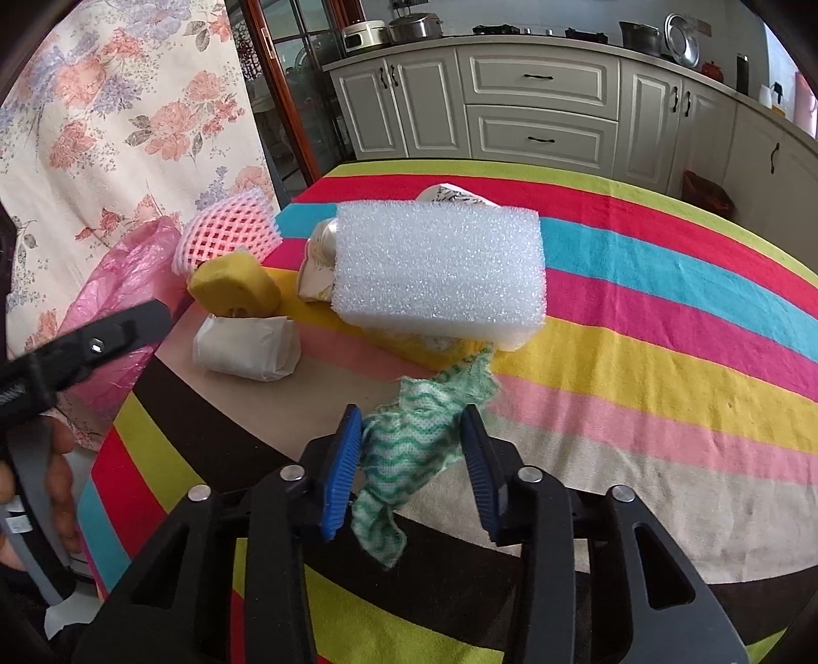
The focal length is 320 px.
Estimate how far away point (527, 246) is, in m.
0.11
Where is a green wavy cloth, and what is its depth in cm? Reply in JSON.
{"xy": [413, 434], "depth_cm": 10.9}
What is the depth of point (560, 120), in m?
1.06
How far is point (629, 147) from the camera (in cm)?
97.1
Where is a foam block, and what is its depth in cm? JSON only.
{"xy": [422, 268], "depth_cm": 11.6}
